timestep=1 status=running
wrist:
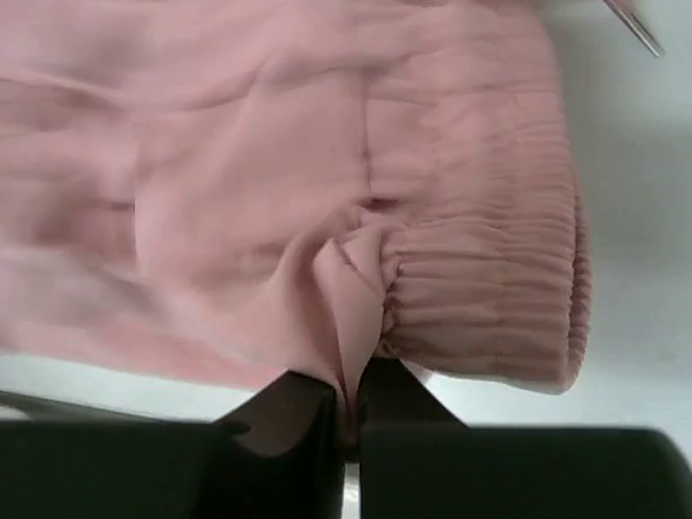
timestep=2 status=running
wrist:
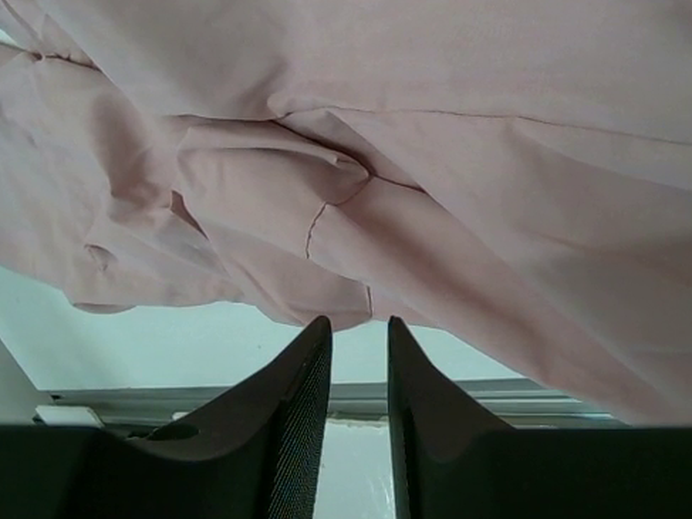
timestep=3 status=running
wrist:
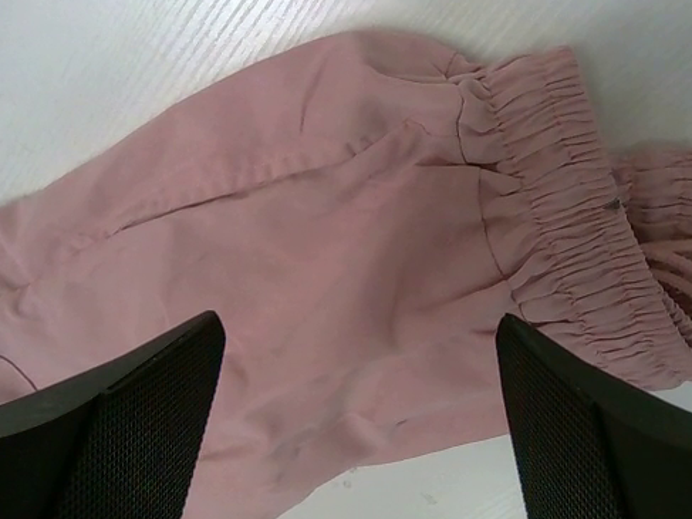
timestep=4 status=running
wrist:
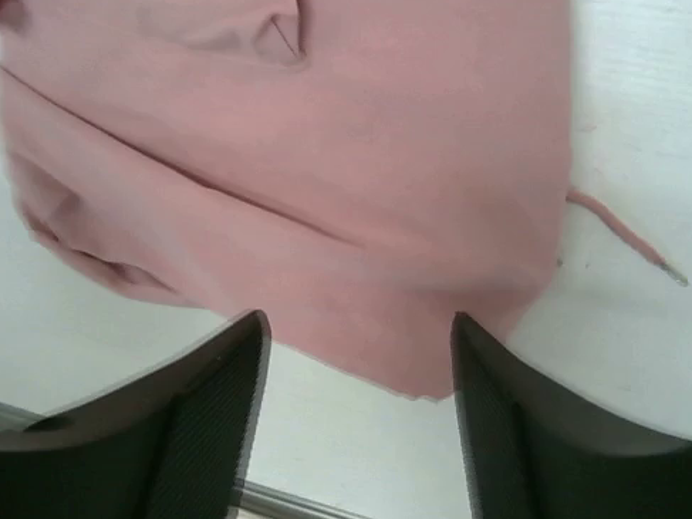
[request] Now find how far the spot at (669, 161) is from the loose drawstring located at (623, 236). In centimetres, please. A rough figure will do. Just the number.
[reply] 4
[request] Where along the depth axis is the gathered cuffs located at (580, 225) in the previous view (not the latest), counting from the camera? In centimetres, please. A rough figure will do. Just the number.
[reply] 21
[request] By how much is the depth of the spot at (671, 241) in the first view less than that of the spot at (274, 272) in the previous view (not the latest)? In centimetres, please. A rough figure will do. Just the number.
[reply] 7
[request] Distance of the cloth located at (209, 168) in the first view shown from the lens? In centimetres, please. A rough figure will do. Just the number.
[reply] 19
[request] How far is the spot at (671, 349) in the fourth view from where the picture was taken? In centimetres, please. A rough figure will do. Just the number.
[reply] 29
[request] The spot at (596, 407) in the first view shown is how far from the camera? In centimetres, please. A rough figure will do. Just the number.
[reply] 24
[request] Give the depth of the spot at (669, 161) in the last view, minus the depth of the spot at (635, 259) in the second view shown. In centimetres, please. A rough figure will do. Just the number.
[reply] 4
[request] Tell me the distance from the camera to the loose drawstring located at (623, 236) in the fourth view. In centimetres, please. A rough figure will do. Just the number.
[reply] 27
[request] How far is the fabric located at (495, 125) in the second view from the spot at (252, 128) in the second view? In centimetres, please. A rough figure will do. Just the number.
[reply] 12
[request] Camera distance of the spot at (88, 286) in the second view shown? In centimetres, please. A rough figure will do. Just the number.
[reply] 49
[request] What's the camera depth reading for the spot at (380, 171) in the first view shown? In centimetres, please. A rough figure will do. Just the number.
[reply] 16
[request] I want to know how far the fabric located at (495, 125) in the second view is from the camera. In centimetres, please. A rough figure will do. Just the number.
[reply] 23
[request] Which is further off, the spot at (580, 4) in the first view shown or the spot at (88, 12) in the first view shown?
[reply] spot at (88, 12) in the first view shown
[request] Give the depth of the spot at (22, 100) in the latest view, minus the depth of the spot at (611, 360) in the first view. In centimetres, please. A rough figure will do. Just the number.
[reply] 10
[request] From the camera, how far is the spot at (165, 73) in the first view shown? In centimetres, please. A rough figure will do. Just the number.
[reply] 21
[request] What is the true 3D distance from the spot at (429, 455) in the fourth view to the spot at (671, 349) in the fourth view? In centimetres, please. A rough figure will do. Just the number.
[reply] 17
